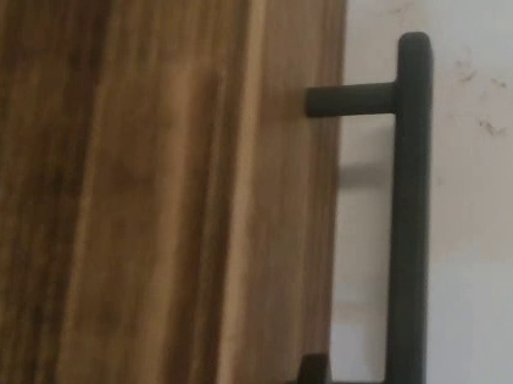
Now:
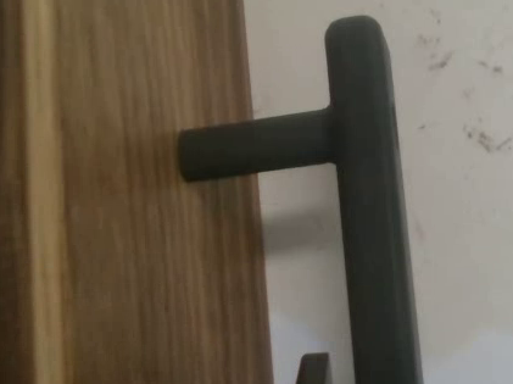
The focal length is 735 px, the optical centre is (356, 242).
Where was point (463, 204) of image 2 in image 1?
[471, 166]
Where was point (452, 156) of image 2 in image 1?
[468, 136]
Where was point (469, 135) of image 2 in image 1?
[480, 124]
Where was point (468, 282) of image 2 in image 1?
[468, 214]
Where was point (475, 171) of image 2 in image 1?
[481, 146]
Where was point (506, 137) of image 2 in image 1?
[503, 127]
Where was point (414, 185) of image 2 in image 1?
[441, 152]
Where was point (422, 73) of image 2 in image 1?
[454, 83]
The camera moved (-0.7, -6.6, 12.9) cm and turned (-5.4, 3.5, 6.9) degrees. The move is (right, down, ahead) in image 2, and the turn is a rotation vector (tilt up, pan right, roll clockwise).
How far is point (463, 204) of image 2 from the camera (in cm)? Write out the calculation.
Match in image 1: (471, 166)
Lens distortion: small
Corrected for the turn = (471, 166) rotated by (5.4, -3.5, -6.9) degrees = (413, 85)
Disparity in y = 85 − 204 = -119 px
Pixels from centre = 85 − 242 = -157 px
Depth = (focal length × move down − pixels from centre × move ahead) / disparity = (735 × (-6.6) − (-157) × 12.9) / (-119) = (-4851 − (-2025.3)) / (-119) = -2825.7 / (-119) = 23.7 cm
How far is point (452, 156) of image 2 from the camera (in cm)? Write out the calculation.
Match in image 1: (468, 136)
Lens distortion: small
Corrected for the turn = (468, 136) rotated by (5.4, -3.5, -6.9) degrees = (406, 55)
Disparity in y = 55 − 156 = -101 px
Pixels from centre = 55 − 242 = -187 px
Depth = (focal length × move down − pixels from centre × move ahead) / disparity = (735 × (-6.6) − (-187) × 12.9) / (-101) = (-4851 − (-2412.3)) / (-101) = -2438.7 / (-101) = 24.1 cm
